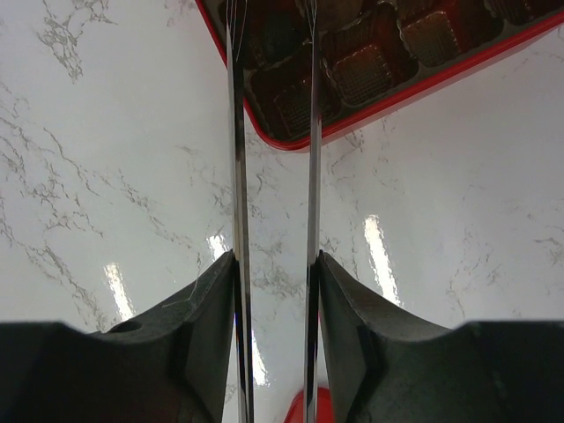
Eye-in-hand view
What's the camera's distance to point (544, 240)? A rough figure will do.
=> I'd say 223 mm.
Tell me if point (404, 168) is beyond 100 mm from the camera. Reply YES or NO.
=> YES
What's the depth of point (266, 380) in this frame? A rough figure will do.
=> Estimated at 271 mm.
